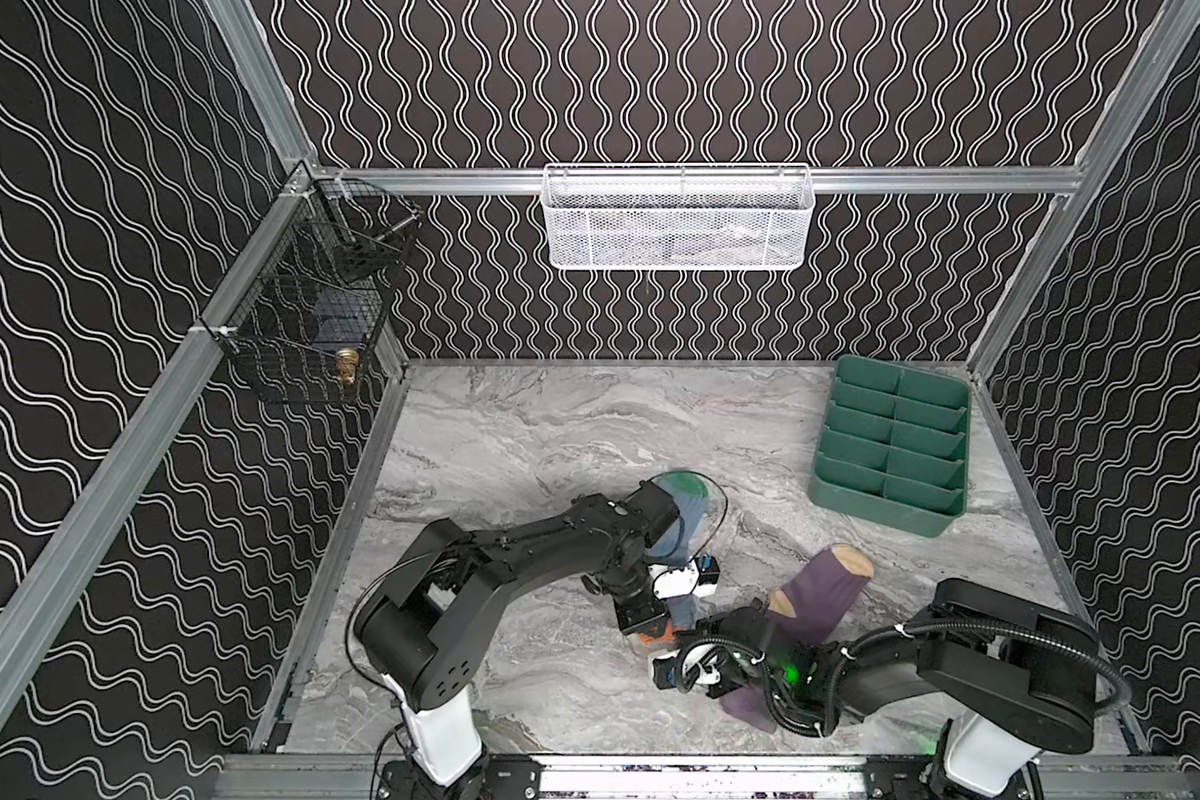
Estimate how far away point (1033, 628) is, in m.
0.496
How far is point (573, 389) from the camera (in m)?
1.200
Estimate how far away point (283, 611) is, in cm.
91.1
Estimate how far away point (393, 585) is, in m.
0.500
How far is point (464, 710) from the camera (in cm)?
59.3
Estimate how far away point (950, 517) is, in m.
0.924
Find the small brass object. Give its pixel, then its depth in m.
(348, 359), 0.829 m
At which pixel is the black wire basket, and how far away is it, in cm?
(310, 310), 93.6 cm
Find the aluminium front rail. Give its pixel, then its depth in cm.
(793, 799), 76.9 cm
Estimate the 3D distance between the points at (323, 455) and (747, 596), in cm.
72.7
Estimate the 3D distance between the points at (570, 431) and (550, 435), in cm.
3.8
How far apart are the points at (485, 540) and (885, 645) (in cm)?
38.1
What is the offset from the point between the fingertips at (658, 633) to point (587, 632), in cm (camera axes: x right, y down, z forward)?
-10.4, 0.5, 1.7
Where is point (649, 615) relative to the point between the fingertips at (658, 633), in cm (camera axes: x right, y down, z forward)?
-1.2, -5.4, -9.2
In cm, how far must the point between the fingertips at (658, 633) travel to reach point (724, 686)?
12.1
